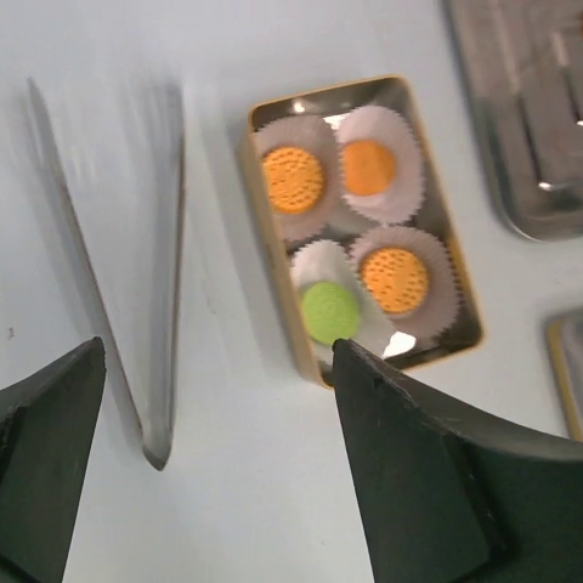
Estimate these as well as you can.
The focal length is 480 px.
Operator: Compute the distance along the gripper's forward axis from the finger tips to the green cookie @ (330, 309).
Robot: 12.1 centimeters
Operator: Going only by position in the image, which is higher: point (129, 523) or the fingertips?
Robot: the fingertips
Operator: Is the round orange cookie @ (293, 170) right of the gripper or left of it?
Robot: right
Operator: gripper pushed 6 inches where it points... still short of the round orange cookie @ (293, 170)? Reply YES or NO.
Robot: YES
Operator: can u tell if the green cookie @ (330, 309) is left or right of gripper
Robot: right
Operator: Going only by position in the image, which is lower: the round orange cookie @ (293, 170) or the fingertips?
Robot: the fingertips
